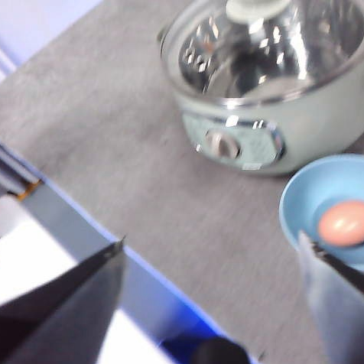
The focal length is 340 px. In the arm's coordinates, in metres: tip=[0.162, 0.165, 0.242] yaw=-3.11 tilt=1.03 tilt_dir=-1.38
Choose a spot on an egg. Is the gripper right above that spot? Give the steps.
Egg: pixel (349, 224)
Where the gripper would land: (276, 359)
Gap right in the picture ≈ 0.084 m
Gap up in the picture ≈ 0.106 m
Picture right, in the arm's axes = (cos(yaw), sin(yaw)) = (cos(-3.11), sin(-3.11)) = (-1.000, -0.032)
Picture up, in the arm's axes = (-sin(yaw), cos(yaw)) = (0.032, -1.000)
Move = gap right × picture right + gap up × picture up = 0.084 × (-1.000, -0.032) + 0.106 × (0.032, -1.000) = (-0.081, -0.109) m
New position = tip + move = (0.162, 0.165) + (-0.081, -0.109) = (0.081, 0.056) m
Length of the move = √((-0.081)² + (-0.109)²) = 0.136 m
Lined up (within 0.02 m)? 0.136 ≥ 0.02, so no
